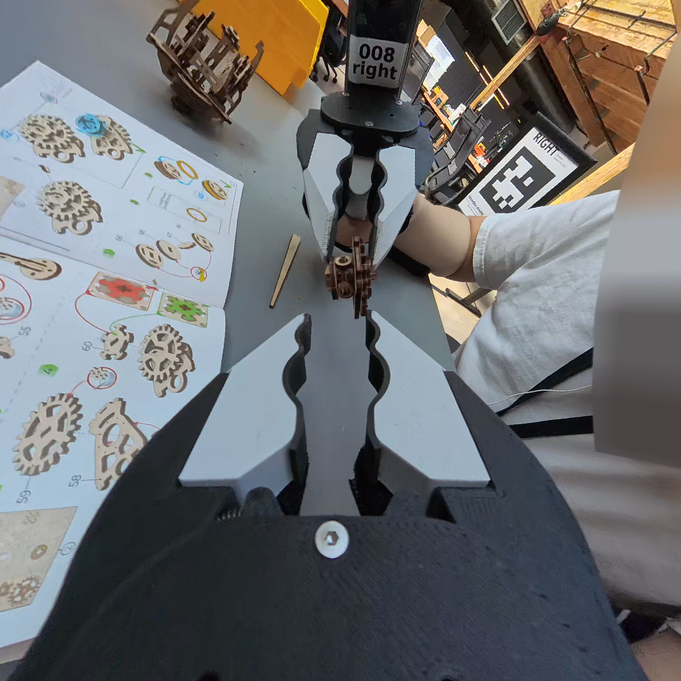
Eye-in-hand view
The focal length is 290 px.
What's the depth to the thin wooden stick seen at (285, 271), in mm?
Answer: 249 mm.
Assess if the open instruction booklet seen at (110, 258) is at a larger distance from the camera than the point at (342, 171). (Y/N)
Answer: N.
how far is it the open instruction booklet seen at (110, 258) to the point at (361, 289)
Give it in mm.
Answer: 141 mm.
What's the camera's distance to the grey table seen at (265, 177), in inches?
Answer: 12.1 in.
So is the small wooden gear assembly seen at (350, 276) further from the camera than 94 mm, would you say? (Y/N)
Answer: Y.
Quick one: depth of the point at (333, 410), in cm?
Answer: 21.2 cm.
